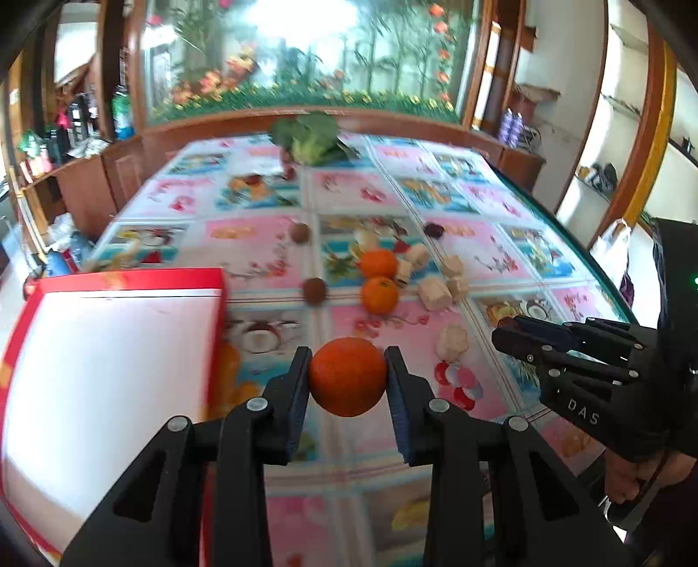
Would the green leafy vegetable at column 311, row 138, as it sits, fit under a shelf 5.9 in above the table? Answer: Yep.
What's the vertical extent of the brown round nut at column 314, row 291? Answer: I'd say 0.8 in.
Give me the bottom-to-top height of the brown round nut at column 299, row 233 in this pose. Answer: Its top is 0.7 in up.
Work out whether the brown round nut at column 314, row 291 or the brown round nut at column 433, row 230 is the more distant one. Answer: Probably the brown round nut at column 433, row 230.
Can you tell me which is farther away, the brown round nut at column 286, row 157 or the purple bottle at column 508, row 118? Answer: The purple bottle lies farther out.
